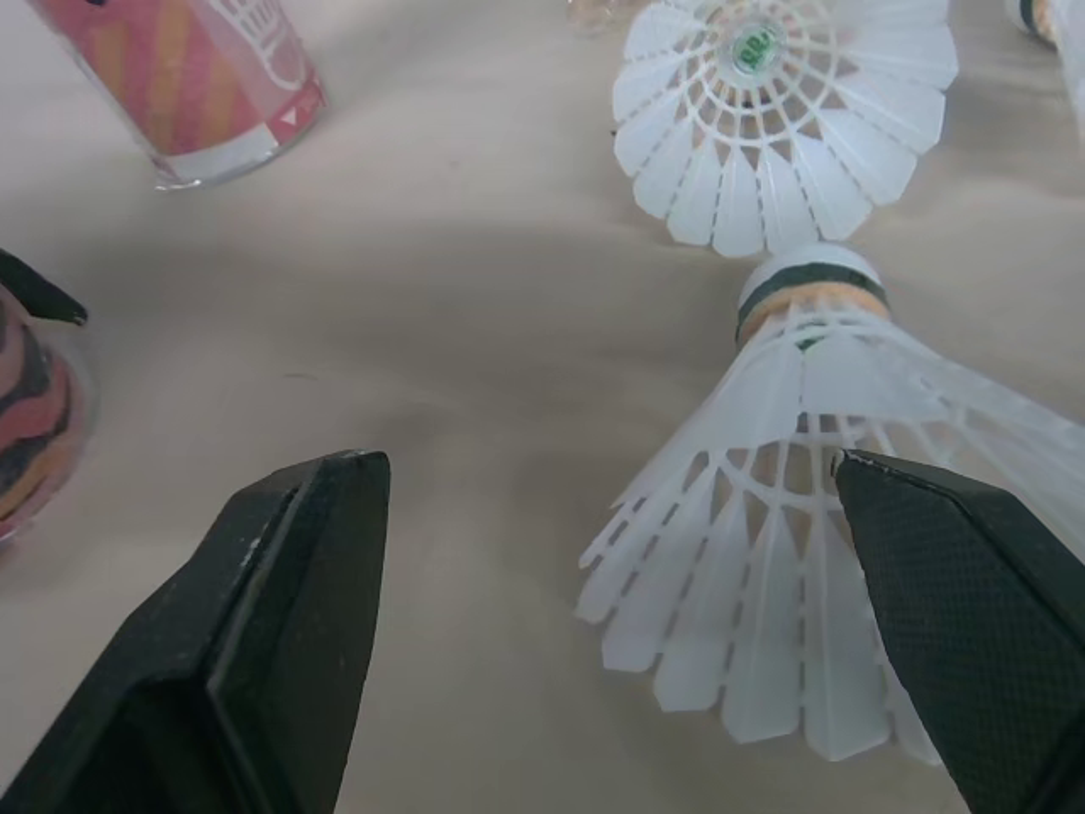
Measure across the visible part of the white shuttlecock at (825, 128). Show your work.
Actual span ≈ 7.0 cm
Opposite edges: (619, 128), (941, 128)
Span in the image = 941 - 619 = 322 px
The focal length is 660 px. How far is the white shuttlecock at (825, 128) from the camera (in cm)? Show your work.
Distance = focal length · actual span / span in the image = 660 · 7.0 / 322 = 14.3 cm
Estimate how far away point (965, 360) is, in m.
0.119
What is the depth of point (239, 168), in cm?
23.4
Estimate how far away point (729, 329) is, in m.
0.139
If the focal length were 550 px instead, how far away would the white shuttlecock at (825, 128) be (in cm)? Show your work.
Distance = focal length · actual span / span in the image = 550 · 7.0 / 322 = 12.0 cm
